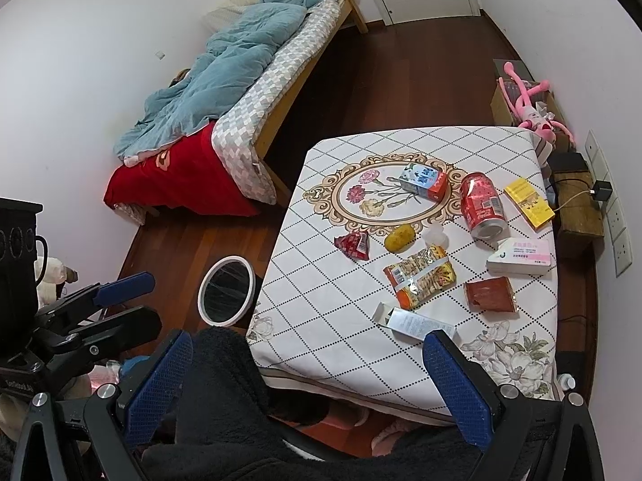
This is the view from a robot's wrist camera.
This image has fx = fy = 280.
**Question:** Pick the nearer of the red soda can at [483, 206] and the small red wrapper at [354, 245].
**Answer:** the red soda can

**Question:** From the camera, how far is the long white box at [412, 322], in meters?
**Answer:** 0.365 m

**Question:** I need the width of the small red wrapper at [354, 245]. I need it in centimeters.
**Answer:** 6.4 cm

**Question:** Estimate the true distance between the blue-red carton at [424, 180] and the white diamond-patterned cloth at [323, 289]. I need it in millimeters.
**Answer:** 272 mm

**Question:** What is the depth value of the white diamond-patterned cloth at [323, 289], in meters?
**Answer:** 0.499 m

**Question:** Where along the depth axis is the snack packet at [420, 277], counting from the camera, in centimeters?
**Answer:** 39.9 cm

